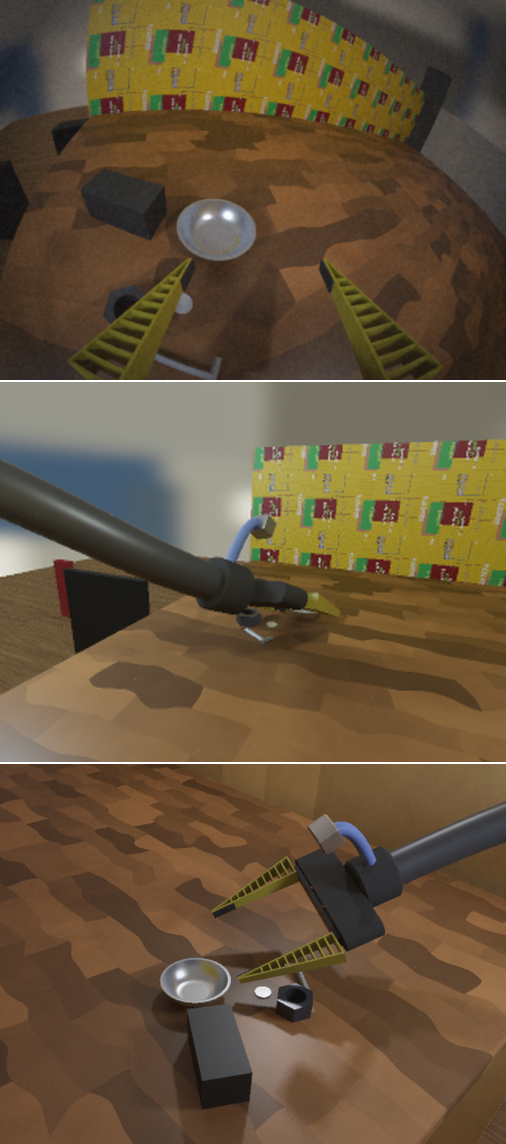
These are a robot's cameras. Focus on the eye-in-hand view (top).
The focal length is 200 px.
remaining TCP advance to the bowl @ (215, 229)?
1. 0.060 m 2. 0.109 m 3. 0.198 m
1. 0.060 m
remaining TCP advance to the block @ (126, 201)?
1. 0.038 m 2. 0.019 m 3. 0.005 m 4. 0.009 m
2. 0.019 m
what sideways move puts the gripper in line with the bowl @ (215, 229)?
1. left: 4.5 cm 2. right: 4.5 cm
1. left: 4.5 cm
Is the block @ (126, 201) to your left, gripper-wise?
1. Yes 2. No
1. Yes
